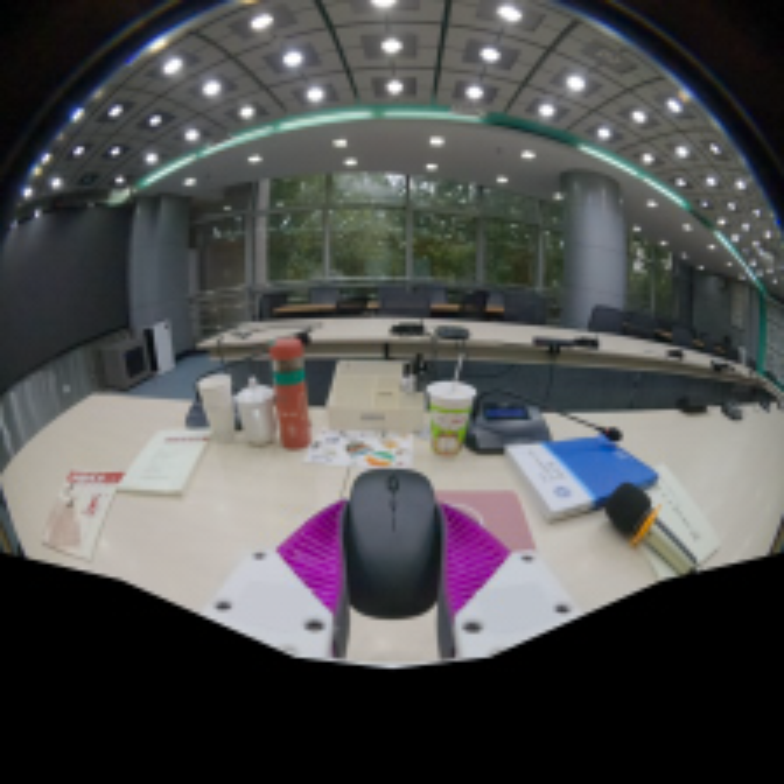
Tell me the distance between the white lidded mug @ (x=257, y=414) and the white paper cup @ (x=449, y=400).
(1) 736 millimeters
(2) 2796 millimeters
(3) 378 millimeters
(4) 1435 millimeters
3
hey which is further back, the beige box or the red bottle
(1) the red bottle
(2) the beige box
2
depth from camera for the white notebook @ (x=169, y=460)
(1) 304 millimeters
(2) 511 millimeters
2
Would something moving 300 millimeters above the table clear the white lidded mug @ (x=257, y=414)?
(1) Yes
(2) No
1
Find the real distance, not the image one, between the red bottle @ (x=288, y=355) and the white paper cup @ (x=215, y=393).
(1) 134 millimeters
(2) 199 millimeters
2
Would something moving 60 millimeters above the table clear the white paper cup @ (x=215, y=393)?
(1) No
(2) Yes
1
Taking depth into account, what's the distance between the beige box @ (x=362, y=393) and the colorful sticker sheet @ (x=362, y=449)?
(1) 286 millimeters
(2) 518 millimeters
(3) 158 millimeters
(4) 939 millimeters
3
